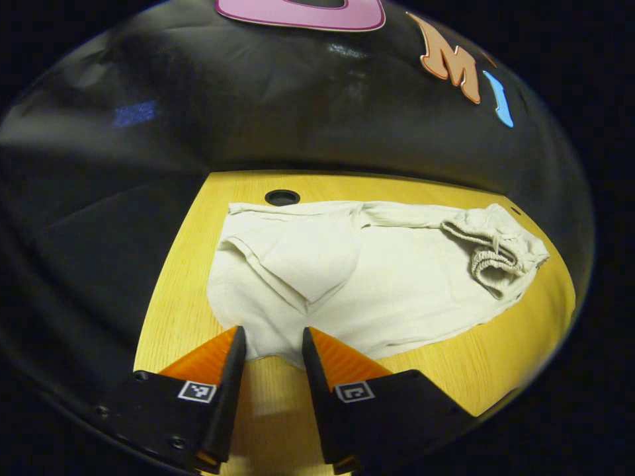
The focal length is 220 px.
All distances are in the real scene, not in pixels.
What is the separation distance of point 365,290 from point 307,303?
2.31 inches

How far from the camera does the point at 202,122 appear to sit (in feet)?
0.854

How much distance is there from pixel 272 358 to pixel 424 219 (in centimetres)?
29.1

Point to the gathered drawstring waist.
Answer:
(497, 248)

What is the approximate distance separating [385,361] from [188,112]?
0.440m

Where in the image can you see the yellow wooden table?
(514,370)

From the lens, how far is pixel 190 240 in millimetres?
223

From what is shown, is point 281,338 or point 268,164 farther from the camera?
point 268,164

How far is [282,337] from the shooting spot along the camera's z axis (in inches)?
5.65

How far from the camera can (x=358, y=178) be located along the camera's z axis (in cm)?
42.5

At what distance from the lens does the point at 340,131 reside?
0.341 metres

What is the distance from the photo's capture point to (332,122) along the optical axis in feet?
1.061

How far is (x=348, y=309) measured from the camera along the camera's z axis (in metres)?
0.175

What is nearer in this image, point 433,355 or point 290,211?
point 433,355

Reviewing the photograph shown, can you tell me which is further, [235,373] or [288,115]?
[288,115]

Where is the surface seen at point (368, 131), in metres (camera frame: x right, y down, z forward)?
(0.108, -0.229, 0.350)

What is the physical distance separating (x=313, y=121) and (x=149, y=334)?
1.327ft

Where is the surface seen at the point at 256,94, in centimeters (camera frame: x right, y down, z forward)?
(-8.0, -25.8, 25.1)

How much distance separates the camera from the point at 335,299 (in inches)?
7.15
